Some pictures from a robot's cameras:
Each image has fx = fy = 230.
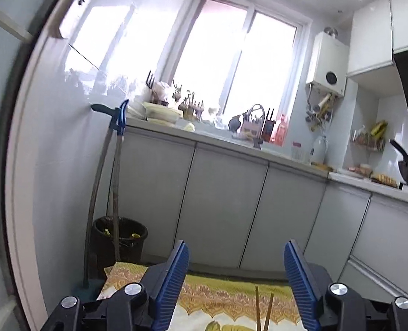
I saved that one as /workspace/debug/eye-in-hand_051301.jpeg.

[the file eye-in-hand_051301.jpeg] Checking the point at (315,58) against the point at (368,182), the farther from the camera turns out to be the point at (315,58).
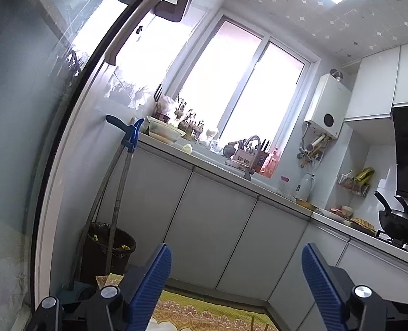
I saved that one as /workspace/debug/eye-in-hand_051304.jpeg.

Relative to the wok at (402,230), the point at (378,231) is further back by 6.0in.
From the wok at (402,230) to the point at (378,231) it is 6.5in.
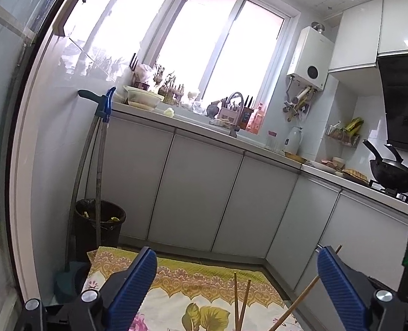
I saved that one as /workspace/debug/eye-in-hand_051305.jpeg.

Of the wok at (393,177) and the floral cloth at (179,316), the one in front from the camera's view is the floral cloth.
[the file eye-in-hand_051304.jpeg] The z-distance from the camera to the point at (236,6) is 70.6in.
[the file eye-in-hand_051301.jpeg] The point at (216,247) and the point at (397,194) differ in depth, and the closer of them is the point at (397,194).
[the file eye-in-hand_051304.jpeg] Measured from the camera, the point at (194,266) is 47.6in away.
